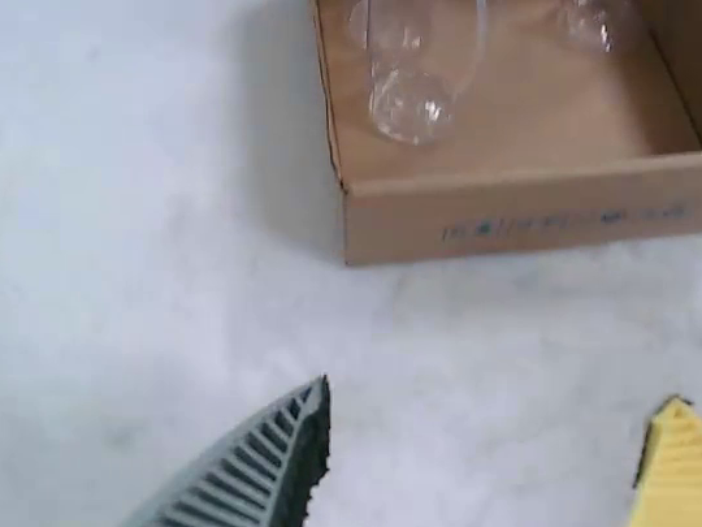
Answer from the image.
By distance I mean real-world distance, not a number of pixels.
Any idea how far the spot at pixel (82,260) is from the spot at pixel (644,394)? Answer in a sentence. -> Between the spot at pixel (82,260) and the spot at pixel (644,394), the distance is 8.5 inches.
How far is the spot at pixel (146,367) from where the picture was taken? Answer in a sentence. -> The spot at pixel (146,367) sits 8.4 inches from the camera.
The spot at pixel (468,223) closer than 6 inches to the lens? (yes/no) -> No.
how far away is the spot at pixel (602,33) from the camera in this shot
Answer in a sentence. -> The camera is separated from the spot at pixel (602,33) by 10.8 inches.
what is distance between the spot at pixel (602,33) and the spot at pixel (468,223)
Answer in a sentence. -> The real-world distance between the spot at pixel (602,33) and the spot at pixel (468,223) is approximately 5.4 inches.
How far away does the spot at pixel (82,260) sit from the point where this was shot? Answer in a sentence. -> In camera coordinates, the spot at pixel (82,260) has a depth of 9.3 inches.
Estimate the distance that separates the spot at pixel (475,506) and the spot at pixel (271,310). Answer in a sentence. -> Measured point to point, the spot at pixel (475,506) and the spot at pixel (271,310) are 3.9 inches apart.
